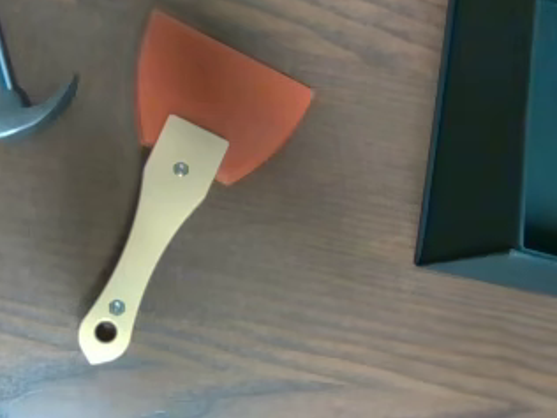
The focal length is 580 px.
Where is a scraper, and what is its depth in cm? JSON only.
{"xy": [164, 205], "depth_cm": 28.3}
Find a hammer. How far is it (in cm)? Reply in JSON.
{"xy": [6, 87], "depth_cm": 28.3}
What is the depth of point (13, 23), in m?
0.294
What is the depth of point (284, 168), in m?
0.310
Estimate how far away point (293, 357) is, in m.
0.302
